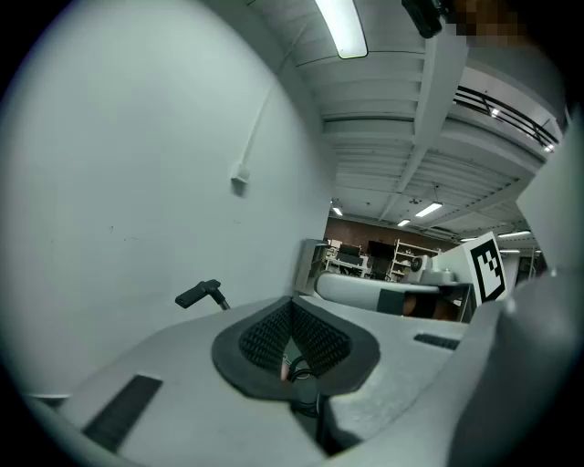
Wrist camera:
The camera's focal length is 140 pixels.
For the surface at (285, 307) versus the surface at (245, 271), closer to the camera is the surface at (285, 307).
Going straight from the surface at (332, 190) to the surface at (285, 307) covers 102.9 in.
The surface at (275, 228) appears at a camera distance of 43.7 in.
